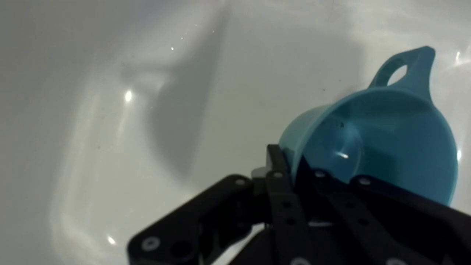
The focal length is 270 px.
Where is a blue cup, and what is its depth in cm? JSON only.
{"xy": [386, 136], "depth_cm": 18.5}
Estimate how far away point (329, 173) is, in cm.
12.9
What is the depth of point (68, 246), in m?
0.265
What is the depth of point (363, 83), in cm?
26.8
